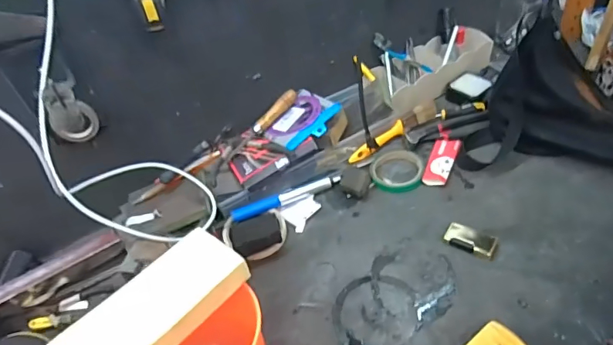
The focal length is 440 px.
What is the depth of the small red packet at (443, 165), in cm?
73.5
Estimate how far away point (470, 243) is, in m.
0.617
